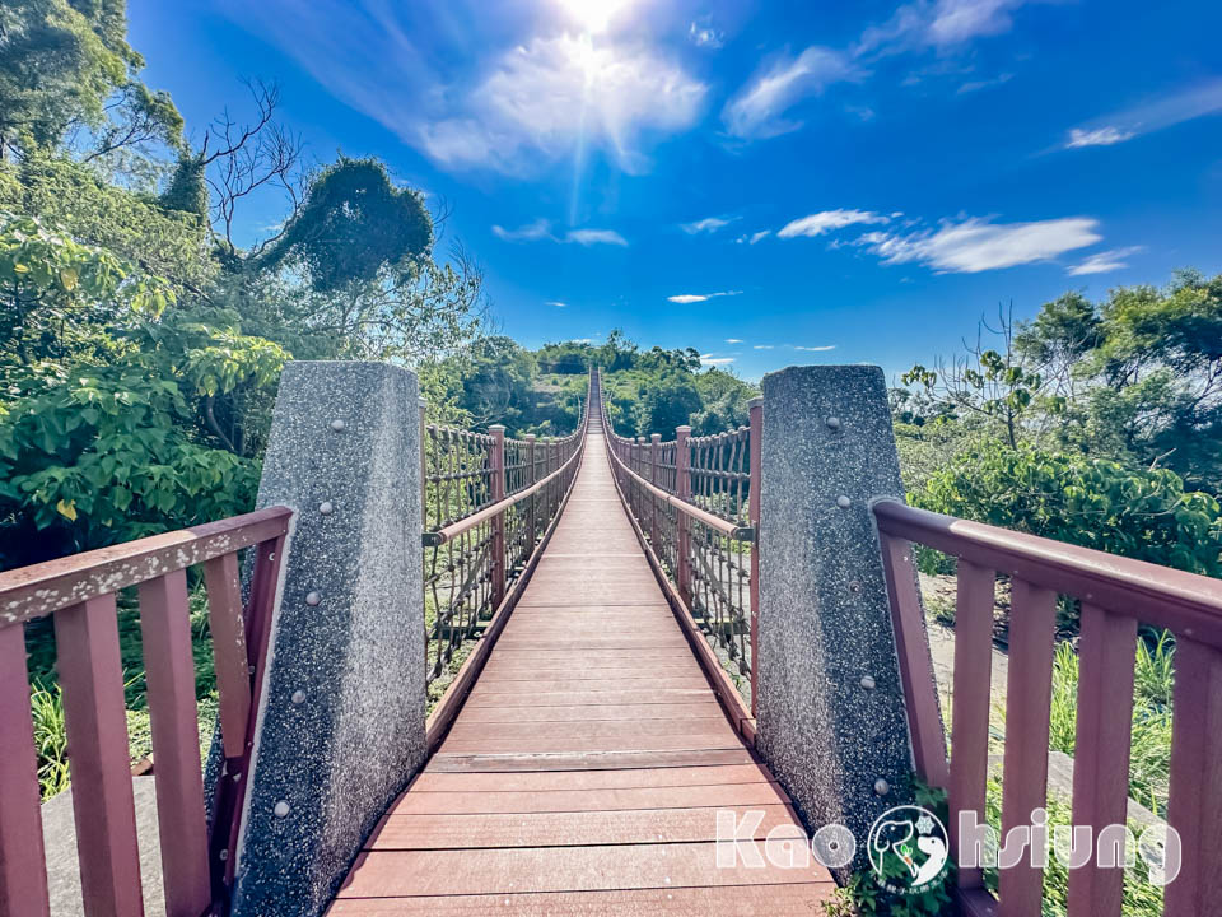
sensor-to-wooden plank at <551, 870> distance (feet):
5.4
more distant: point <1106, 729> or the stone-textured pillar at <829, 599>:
stone-textured pillar at <829, 599>
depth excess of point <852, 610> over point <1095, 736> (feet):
1.6
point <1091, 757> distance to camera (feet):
3.8
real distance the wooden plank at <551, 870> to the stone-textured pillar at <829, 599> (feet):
3.7
